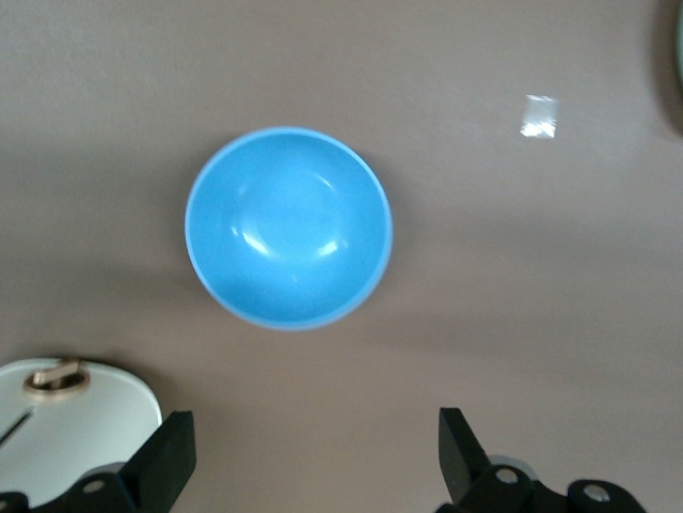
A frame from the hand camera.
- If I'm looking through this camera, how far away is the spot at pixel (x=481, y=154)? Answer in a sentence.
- It's about 328 mm away.
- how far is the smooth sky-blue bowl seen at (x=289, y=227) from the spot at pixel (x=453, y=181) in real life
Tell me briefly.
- Best guess: 135 mm.
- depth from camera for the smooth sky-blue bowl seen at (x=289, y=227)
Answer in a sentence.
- The depth is 315 mm.
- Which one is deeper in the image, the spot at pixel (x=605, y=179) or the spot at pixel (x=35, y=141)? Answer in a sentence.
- The spot at pixel (x=605, y=179) is further away.
